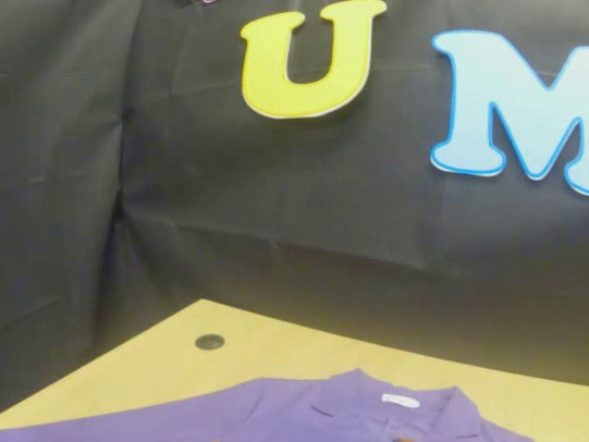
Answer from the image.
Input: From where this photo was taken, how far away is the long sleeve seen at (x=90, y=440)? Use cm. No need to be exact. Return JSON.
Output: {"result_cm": 30}
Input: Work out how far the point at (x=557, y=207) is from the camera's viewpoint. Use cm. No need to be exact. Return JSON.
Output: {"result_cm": 40}
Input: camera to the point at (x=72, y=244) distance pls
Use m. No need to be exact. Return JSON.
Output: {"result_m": 0.83}
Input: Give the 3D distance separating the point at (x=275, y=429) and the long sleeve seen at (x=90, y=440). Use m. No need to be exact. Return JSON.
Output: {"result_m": 0.24}
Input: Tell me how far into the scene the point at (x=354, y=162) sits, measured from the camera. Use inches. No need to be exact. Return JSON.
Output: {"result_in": 23}
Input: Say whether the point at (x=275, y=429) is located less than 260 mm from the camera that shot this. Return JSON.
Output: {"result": false}
